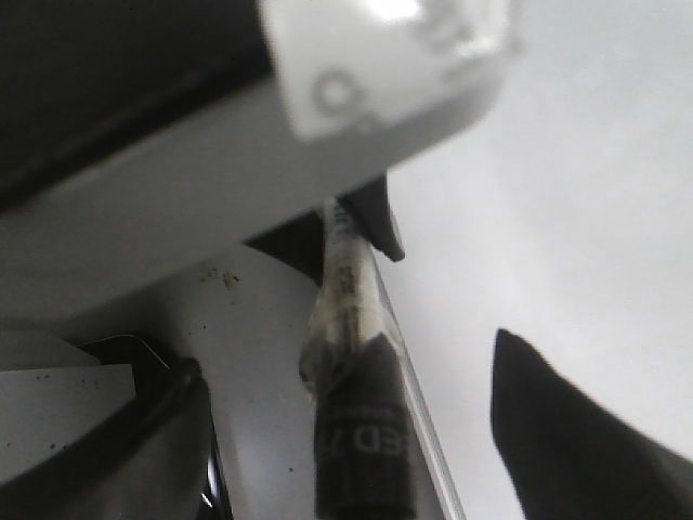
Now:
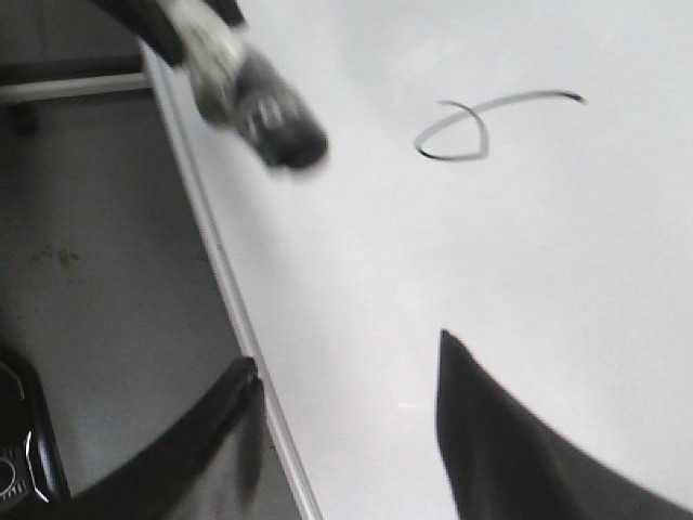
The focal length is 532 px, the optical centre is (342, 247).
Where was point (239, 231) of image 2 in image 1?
[405, 288]
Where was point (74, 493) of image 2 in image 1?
[232, 500]
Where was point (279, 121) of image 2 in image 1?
moved
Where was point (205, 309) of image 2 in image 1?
hidden
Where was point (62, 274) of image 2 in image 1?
[225, 294]
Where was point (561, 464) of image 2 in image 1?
on the gripper
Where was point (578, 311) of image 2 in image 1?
out of view
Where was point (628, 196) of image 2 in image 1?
out of view
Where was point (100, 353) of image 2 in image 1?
[257, 369]
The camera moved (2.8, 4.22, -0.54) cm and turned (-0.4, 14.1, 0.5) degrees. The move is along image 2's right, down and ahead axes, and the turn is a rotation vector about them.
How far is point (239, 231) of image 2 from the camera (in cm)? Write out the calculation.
Match in image 1: (405, 288)
Lens distortion: small
Without the rotation = (405, 288) rotated by (0.4, -14.1, -0.5) degrees = (274, 284)
Shift in y = 284 - 231 = 53 px
Pixels from centre = 284 - 247 = 37 px
Depth = (focal length * move down - pixels from centre * move ahead) / shift = (532 * 4.22 - 37 * (-0.54)) / 53 = (2245.04 - (-19.98)) / 53 = 2265.02 / 53 = 42.7 cm
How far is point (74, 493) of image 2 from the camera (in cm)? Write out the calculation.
Match in image 1: (232, 500)
Lens distortion: small
Without the rotation = (232, 500) rotated by (0.4, -14.1, -0.5) degrees = (88, 519)
Shift in y = 519 - 493 = 26 px
Pixels from centre = 519 - 247 = 272 px
Depth = (focal length * move down - pixels from centre * move ahead) / shift = (532 * 4.22 - 272 * (-0.54)) / 26 = (2245.04 - (-146.88)) / 26 = 2391.92 / 26 = 92.0 cm
